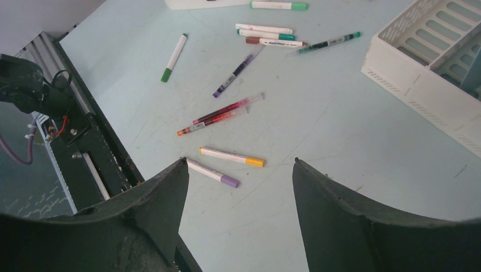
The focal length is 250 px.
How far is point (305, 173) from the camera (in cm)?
11.9
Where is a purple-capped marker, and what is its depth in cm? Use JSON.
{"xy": [201, 168], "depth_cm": 43.7}
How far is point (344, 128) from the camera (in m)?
0.403
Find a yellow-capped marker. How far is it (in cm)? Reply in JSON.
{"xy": [251, 161], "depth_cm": 41.7}
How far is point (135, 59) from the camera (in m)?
0.577
